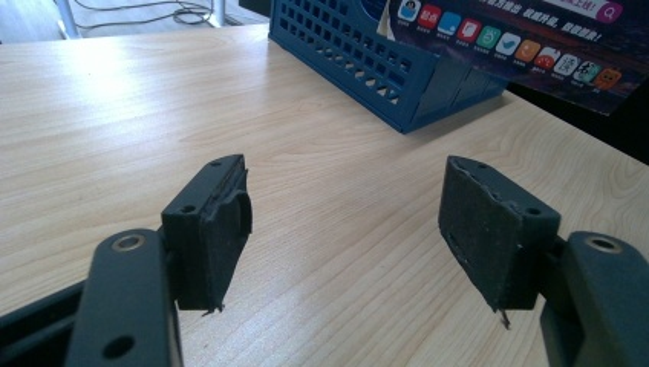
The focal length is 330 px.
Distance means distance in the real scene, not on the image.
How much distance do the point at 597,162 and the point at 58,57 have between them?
61.1cm

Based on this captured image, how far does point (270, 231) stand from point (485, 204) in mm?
167

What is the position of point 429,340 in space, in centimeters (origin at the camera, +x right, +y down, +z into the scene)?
(6.2, 9.3, 19.6)

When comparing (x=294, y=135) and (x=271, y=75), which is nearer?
(x=294, y=135)

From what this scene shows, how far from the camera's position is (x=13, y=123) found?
0.252m

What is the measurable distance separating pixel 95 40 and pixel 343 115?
0.944 feet

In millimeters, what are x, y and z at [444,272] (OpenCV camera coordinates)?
(85, 63, 235)

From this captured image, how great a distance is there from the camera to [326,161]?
29.8 cm

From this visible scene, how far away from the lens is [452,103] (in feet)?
1.283

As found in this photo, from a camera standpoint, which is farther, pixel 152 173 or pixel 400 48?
pixel 400 48

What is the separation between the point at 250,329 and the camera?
0.591 ft

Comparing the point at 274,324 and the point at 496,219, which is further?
the point at 274,324

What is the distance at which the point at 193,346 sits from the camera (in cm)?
16.8

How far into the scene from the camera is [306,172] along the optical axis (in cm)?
28.2

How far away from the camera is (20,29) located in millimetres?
1477

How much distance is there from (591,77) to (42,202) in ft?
1.221

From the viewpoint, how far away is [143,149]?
0.854 feet

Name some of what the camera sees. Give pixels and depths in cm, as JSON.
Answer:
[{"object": "rack", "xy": [368, 52], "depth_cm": 35.5}]
